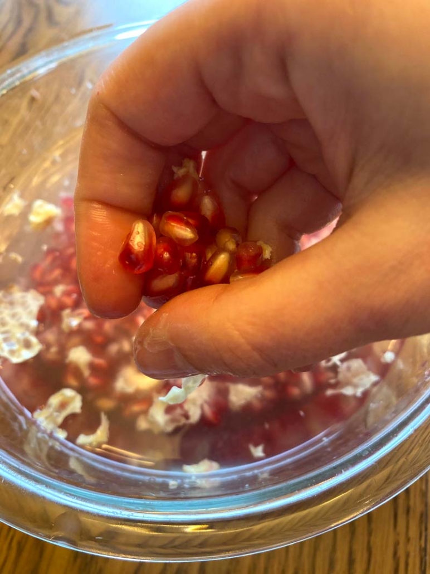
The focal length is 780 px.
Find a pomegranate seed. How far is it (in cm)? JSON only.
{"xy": [138, 248], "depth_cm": 16.5}
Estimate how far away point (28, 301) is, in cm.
22.8
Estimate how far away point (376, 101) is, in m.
0.131
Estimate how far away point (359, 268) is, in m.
0.134
